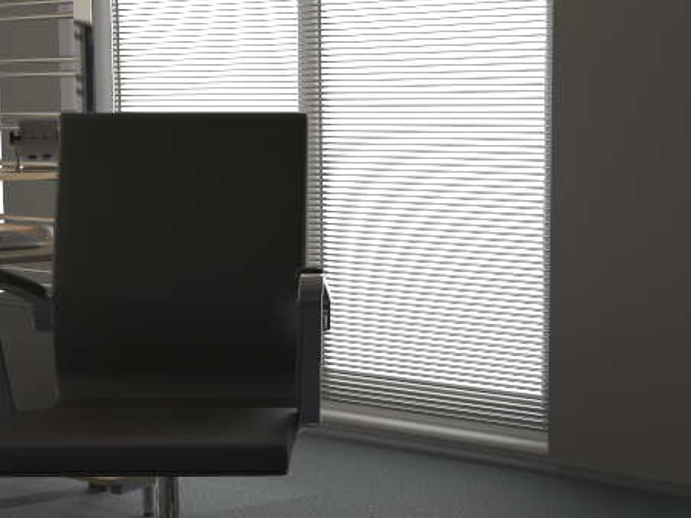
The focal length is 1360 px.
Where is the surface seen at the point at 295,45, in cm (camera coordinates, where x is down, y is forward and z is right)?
(-72, 456, -16)

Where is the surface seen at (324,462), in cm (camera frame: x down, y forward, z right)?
(61, 407, -6)

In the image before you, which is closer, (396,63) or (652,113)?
(652,113)

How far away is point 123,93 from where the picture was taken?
4.90 metres

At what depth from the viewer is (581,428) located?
385 centimetres

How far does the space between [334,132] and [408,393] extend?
0.87 meters

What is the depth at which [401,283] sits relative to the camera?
426cm

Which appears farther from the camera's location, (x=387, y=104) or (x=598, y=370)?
(x=387, y=104)

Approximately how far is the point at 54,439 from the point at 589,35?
84.3 inches

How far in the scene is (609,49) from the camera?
369 centimetres

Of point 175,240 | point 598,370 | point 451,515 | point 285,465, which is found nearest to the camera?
point 285,465

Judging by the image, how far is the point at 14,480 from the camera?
3.91 metres

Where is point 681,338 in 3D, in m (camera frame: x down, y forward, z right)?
(0.22, 3.65, 0.91)

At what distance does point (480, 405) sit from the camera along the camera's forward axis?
4.14 meters

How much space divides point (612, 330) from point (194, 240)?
5.16ft

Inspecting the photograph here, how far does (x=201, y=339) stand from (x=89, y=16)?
138cm

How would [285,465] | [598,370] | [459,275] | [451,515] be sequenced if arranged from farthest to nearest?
[459,275], [598,370], [451,515], [285,465]

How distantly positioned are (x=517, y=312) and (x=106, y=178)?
1726 millimetres

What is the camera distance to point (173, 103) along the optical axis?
16.1ft

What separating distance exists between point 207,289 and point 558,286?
5.05 feet

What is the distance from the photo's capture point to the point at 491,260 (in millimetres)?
4042

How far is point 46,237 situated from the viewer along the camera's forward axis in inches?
132

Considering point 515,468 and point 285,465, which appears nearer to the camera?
point 285,465
